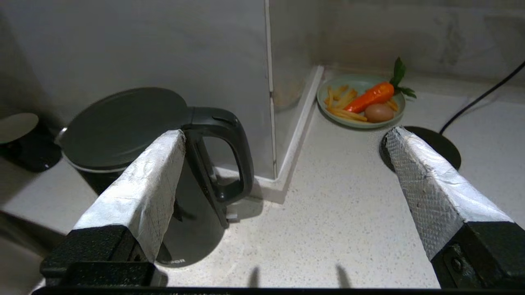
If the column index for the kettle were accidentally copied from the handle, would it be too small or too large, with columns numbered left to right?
too large

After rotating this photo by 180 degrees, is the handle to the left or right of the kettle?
left

